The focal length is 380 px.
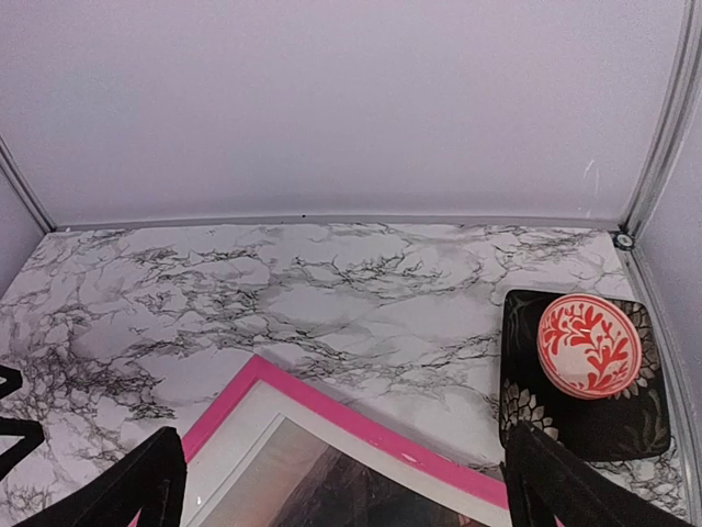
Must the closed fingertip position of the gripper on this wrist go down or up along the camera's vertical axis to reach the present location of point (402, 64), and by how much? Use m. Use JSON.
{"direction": "up", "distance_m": 0.286}

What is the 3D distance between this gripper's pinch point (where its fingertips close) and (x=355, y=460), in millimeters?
257

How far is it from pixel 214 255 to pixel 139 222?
0.23m

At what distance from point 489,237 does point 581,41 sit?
294 mm

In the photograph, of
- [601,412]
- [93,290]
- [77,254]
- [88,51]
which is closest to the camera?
[601,412]

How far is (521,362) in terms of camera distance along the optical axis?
35.4 centimetres

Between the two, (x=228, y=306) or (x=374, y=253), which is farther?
(x=374, y=253)

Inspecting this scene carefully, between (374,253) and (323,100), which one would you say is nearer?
(323,100)

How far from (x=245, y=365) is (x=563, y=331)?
1.131ft

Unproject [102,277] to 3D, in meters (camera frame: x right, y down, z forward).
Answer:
(-0.406, 0.028, 0.555)

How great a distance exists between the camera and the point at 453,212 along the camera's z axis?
55.6cm

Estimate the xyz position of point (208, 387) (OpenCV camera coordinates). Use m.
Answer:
(-0.152, 0.144, 0.398)

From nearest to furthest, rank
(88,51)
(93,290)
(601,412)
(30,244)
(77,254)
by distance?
(601,412), (88,51), (93,290), (77,254), (30,244)

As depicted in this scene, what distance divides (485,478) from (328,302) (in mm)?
271

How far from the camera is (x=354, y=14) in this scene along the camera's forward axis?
0.37 meters

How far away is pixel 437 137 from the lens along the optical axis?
473 millimetres

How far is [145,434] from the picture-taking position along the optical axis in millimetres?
360

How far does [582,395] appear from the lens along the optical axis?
0.27 metres

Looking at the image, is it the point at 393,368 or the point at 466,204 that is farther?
the point at 466,204

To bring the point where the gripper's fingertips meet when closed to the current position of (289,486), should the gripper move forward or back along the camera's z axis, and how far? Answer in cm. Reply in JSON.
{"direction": "forward", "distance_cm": 20.9}

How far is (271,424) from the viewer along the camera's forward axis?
0.35m

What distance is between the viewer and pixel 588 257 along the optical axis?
1.474 feet

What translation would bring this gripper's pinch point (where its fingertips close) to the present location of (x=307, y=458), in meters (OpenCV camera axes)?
(-0.033, 0.132, 0.227)

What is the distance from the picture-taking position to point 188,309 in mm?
483

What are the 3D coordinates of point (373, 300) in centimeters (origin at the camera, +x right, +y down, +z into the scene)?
(3.8, 4.7, 45.5)

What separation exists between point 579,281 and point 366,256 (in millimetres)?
289

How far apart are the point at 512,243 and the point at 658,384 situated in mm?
272
